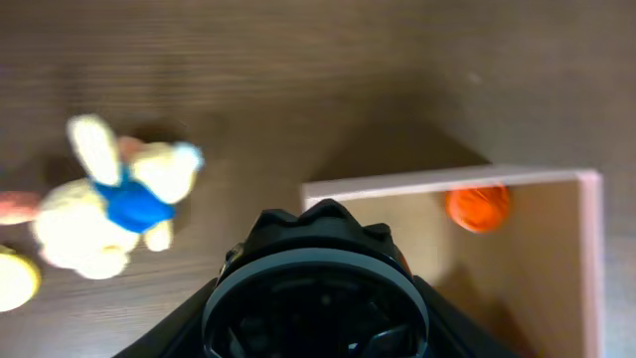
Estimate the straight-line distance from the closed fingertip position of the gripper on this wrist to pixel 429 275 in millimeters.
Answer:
245

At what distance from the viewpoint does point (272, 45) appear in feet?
0.936

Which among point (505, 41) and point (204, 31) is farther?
point (505, 41)

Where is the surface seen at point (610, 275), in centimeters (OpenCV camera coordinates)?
(29.5, 9.7, 32.4)

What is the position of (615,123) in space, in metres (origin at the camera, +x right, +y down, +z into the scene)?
(0.291, -0.055, 0.314)

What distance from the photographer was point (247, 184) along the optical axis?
0.955ft

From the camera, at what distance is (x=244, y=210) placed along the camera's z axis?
29.2cm

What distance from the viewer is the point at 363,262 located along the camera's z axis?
0.069m

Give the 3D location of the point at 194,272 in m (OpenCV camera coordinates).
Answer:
(-0.114, 0.084, 0.292)

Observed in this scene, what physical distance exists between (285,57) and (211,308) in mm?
257

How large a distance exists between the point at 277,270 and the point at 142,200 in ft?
0.687

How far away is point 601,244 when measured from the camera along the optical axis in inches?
12.63

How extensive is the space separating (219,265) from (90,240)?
0.102 meters

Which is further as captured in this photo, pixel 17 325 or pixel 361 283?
pixel 17 325

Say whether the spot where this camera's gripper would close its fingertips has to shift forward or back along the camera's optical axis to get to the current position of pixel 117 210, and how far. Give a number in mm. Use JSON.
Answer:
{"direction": "forward", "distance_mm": 137}

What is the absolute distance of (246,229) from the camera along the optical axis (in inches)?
11.55

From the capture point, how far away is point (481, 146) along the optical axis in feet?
1.002

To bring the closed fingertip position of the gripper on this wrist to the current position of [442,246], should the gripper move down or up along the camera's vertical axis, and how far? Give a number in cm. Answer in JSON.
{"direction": "down", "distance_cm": 2.9}

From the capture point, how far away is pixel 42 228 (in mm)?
224

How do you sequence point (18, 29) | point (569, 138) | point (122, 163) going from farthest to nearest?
point (569, 138) → point (18, 29) → point (122, 163)

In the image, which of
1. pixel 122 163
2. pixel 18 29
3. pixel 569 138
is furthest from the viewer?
pixel 569 138

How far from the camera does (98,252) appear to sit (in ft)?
0.782

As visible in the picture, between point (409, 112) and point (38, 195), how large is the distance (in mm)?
335

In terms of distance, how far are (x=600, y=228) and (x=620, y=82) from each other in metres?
0.145

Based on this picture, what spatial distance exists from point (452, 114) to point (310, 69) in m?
0.139

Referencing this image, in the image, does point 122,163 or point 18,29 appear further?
point 18,29

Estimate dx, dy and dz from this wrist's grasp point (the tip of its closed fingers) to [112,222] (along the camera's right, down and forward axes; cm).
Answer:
(-15.2, -0.3, 14.1)
